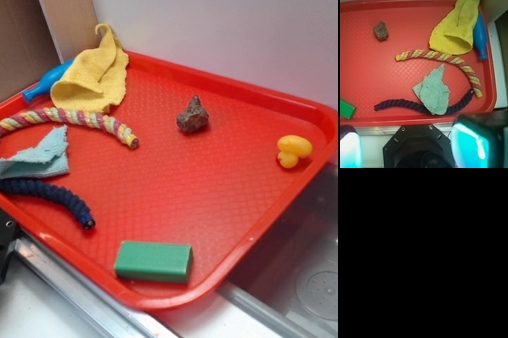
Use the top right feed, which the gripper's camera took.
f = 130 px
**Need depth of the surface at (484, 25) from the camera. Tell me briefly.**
0.308 m from the camera.

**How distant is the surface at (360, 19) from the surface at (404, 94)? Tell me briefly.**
Around 0.217 m, point to point.

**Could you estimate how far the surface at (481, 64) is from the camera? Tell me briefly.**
About 0.324 m.

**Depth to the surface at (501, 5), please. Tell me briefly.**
Depth: 0.275 m.

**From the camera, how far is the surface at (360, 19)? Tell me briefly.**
Somewhere near 0.295 m.

